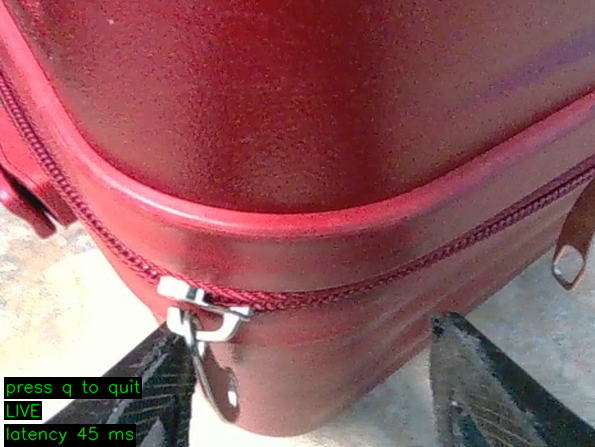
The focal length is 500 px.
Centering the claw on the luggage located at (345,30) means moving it 0.3 cm right and 6.2 cm up.
